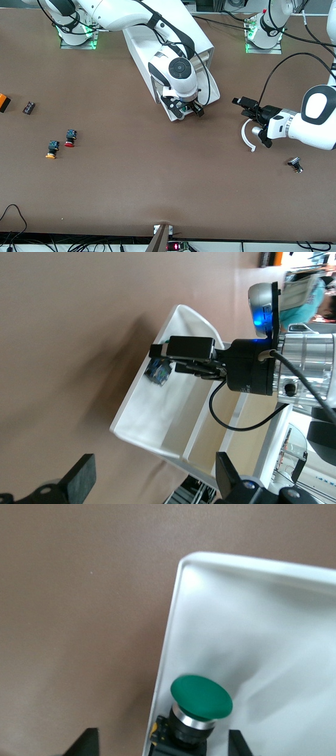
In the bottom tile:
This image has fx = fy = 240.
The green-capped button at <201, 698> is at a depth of 197 mm.
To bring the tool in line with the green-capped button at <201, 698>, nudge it right.
